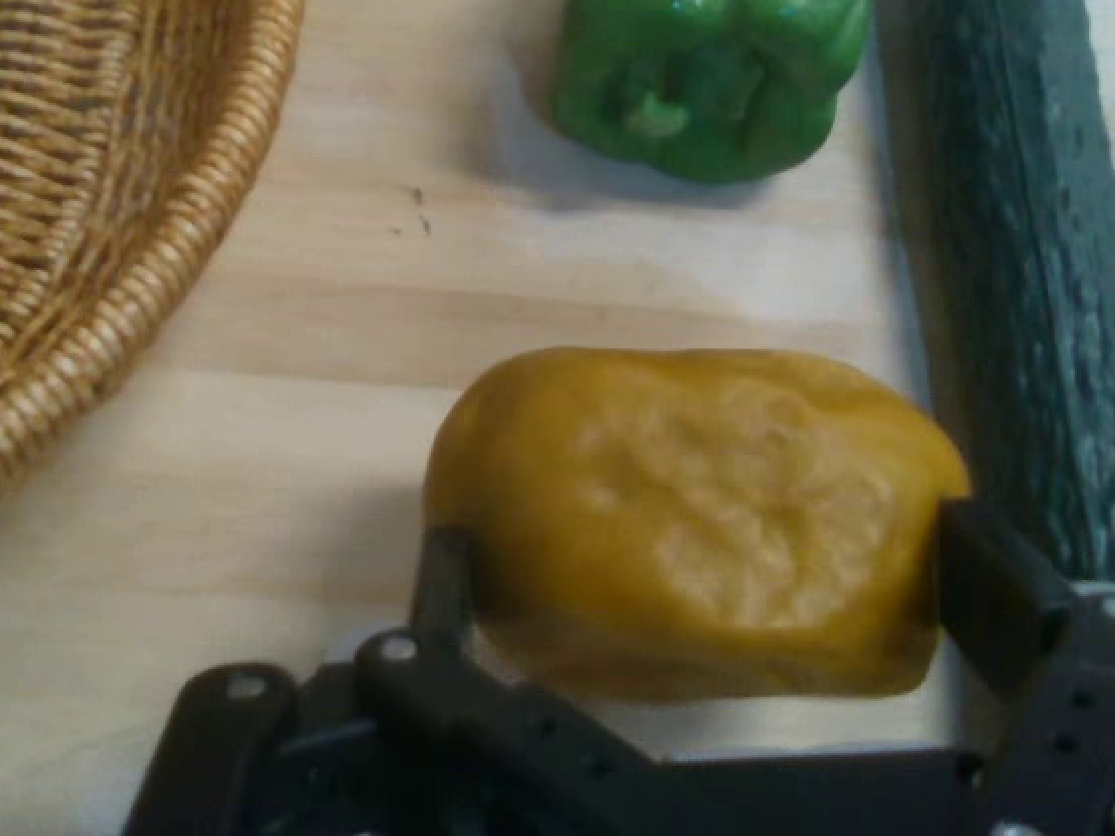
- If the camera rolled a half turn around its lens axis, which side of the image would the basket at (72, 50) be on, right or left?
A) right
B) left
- A
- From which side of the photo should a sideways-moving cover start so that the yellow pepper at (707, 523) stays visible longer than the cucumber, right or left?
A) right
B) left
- A
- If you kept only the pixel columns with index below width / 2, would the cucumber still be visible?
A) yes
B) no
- B
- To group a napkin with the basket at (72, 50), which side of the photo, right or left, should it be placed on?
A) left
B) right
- A
